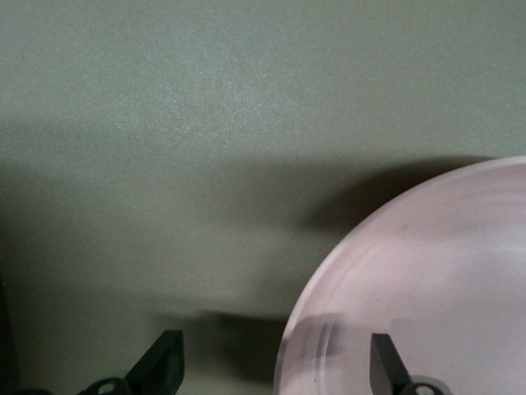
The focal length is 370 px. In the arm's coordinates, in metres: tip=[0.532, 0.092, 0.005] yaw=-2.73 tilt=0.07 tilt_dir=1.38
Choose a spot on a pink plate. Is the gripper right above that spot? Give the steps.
Pink plate: at (477, 268)
Where the gripper would land: (276, 358)
Offset right in the image ≈ 0.088 m
Offset up in the image ≈ 0.038 m
Image right, in the arm's axes = (cos(yaw), sin(yaw)) = (cos(-2.73), sin(-2.73)) = (-0.916, -0.400)
Image up, in the arm's axes = (-sin(yaw), cos(yaw)) = (0.400, -0.916)
Move = offset right * image right + offset up * image up = 0.088 * (-0.916, -0.400) + 0.038 * (0.400, -0.916) = (-0.065, -0.070) m
Target = tip + move = (0.532, 0.092) + (-0.065, -0.070) = (0.467, 0.022) m
Length of the move = sqrt((-0.065)^2 + (-0.070)^2) = 0.096 m
Lined up (within 0.02 m)? 0.096 >= 0.02, so no
